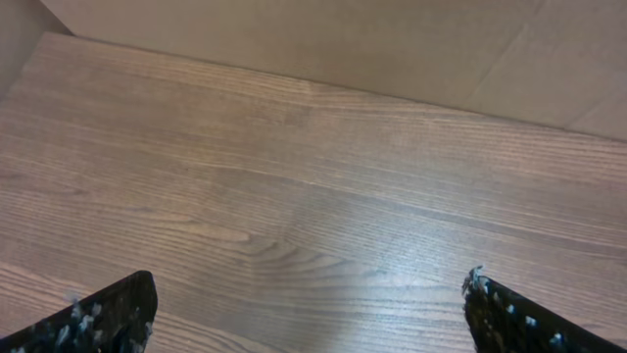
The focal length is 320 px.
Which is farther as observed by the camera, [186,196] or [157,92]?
[157,92]

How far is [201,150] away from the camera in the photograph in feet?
1.57

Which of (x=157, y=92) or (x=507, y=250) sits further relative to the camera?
(x=157, y=92)

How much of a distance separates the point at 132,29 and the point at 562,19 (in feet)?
1.90

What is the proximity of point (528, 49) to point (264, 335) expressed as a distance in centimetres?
45.6

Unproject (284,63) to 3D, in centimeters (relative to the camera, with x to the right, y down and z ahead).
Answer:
(-4.6, -17.4, 48.6)

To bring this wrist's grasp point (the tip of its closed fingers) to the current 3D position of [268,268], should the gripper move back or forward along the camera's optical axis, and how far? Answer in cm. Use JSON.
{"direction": "forward", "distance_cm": 32.3}

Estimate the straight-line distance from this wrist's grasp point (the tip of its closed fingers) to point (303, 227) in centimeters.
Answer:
34.1

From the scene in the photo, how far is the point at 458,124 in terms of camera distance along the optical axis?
472mm

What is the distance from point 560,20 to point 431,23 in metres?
0.12

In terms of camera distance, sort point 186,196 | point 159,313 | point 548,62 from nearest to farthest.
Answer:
point 548,62 → point 159,313 → point 186,196

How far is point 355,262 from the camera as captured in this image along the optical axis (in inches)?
16.38

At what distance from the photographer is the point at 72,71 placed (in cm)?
53.9

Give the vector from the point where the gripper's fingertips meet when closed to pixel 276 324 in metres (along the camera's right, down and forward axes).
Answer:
(-0.046, 0.150, 0.301)

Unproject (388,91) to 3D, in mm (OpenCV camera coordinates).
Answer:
(112, -130, 484)

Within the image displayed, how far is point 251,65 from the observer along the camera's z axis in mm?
513

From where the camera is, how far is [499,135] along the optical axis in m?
0.46

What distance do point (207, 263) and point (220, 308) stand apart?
0.06m

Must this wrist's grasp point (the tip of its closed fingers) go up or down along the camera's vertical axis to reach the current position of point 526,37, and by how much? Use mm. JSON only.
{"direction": "up", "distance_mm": 184}

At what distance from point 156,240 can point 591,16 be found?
557 millimetres

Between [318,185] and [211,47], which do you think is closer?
[318,185]

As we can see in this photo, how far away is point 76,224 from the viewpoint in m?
0.45

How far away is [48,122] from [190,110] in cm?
23.4

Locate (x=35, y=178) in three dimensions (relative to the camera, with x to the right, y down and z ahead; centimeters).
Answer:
(-42.2, 0.3, 47.7)

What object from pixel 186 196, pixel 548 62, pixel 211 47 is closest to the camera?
pixel 548 62

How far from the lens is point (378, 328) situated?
0.39 metres

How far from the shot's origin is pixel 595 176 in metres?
0.44
